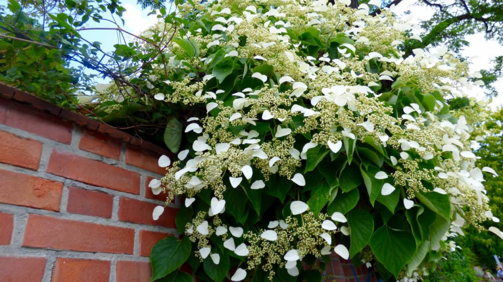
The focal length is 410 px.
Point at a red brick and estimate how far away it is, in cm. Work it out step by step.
Location: (77, 235)
Edges: (26, 231), (133, 242)
Span in the image = sqrt((133 - 26)**2 + (242 - 231)**2) = 108 px
Actual span ~ 20.6 cm
Distance from the camera = focal length * actual span / span in the image = 410 * 20.6 / 108 = 78.2 cm
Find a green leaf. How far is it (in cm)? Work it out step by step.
Location: (393, 248)
Edges: (377, 229), (406, 264)
Span in the image = sqrt((406 - 377)**2 + (264 - 229)**2) = 45 px
Actual span ~ 9.3 cm
Distance from the camera = focal length * actual span / span in the image = 410 * 9.3 / 45 = 84.7 cm
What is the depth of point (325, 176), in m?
0.887
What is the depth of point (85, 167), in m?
0.849
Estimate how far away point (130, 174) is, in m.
0.944
